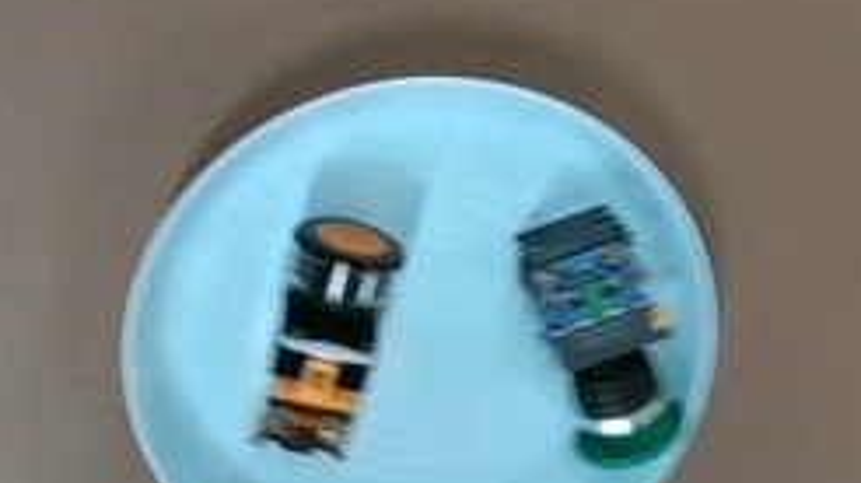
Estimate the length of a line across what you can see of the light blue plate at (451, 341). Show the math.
True size: about 18.5 cm
Edge pixels: (124, 341), (715, 341)
Size in the image = 715 - 124 = 591 px
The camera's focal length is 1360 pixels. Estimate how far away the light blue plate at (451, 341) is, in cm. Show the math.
Depth = focal length * true size / size in the image = 1360 * 18.5 / 591 = 42.6 cm
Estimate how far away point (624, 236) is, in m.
0.415
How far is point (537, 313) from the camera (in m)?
0.422
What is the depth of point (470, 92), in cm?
40.6
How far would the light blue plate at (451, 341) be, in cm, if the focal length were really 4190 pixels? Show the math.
Depth = focal length * true size / size in the image = 4190 * 18.5 / 591 = 131.2 cm
